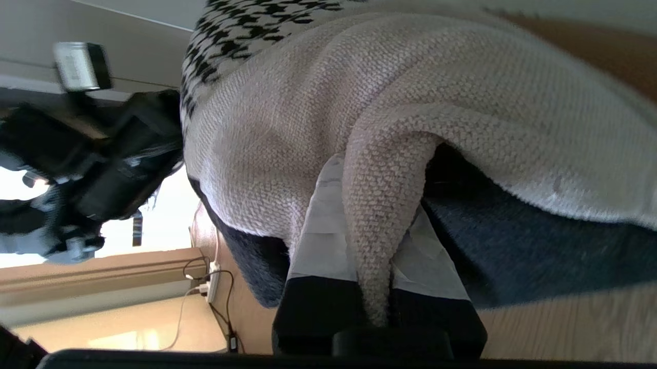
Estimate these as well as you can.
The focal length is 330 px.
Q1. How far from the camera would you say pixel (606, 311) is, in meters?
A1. 0.38 metres

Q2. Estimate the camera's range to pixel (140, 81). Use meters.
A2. 0.46 metres

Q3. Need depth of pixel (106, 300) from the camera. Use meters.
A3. 1.45 metres

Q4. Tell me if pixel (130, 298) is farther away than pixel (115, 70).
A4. yes

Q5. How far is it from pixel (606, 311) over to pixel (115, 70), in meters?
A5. 0.68 metres

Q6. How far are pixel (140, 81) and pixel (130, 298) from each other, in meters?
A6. 1.40 metres

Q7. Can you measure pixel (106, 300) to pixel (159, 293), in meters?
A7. 0.22 metres

